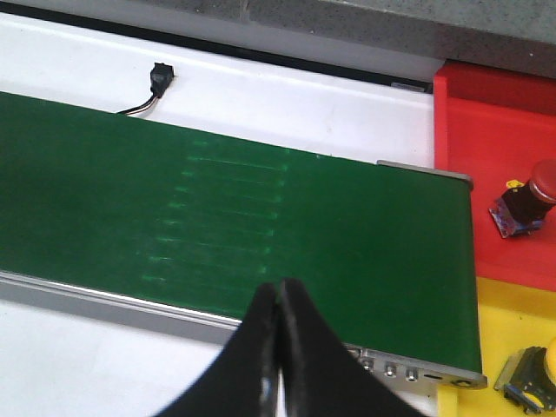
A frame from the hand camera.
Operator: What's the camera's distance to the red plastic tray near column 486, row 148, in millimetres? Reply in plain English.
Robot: Maybe 456 mm.
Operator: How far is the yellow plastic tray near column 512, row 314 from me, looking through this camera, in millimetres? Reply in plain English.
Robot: About 359 mm.
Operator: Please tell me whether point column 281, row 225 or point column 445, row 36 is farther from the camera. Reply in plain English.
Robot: Point column 445, row 36, by depth.
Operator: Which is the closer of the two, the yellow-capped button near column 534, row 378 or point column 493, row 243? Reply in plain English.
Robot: That's the yellow-capped button near column 534, row 378.
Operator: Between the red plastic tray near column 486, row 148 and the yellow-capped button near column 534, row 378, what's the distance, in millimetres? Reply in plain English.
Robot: Straight line: 243 mm.
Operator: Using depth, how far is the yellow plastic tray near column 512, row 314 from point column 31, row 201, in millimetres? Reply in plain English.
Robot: My estimate is 387 mm.
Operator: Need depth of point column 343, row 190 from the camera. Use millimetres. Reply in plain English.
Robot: Roughly 332 mm.
